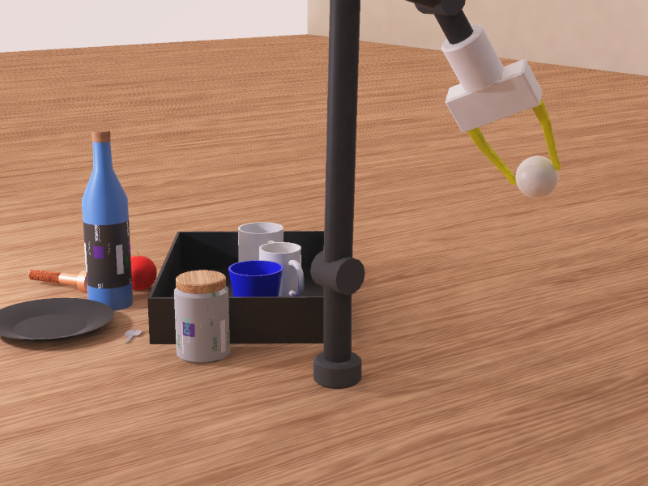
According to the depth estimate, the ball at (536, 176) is 1.7 meters from the camera.
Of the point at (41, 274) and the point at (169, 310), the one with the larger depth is the point at (41, 274).
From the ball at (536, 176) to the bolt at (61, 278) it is 0.9 meters.
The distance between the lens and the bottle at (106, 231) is 1.8 meters.
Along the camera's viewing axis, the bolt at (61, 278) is 2.0 meters out.
